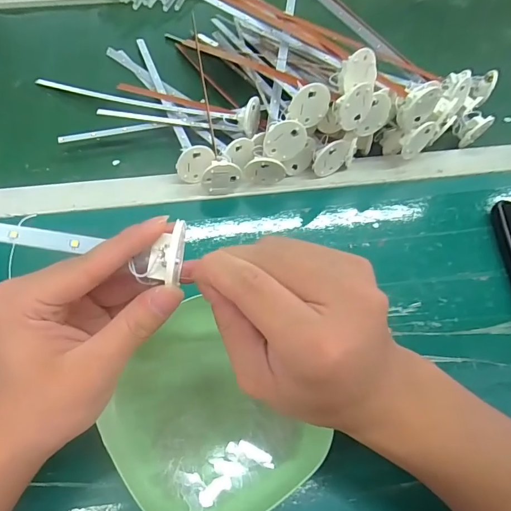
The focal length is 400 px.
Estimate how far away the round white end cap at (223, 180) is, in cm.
38.1
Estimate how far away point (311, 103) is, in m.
0.36
